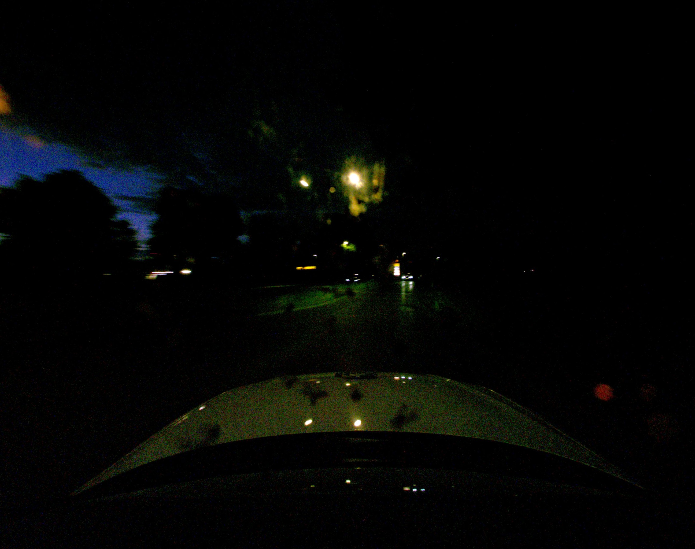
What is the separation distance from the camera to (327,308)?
1076cm

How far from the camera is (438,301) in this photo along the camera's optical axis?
10370 mm

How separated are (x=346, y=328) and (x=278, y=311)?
3.70 meters

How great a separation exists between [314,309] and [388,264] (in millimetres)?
61284

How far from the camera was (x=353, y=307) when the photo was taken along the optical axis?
11158 millimetres

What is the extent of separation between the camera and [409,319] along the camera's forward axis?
8561mm

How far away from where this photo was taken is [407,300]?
14.1 m

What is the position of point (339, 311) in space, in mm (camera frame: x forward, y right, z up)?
(9884, -495, -1452)

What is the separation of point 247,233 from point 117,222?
16.6 meters

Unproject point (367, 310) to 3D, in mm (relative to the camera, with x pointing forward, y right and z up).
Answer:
(10292, 584, -1473)

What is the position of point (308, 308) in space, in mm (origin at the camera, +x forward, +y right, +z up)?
(10406, -1754, -1425)

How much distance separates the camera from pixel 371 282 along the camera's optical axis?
1026 inches

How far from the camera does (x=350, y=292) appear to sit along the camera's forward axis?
711 inches

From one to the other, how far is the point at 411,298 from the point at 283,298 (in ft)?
25.6

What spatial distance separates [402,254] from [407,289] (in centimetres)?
5571

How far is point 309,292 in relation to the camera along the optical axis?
43.8 feet

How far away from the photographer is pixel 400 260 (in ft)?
251
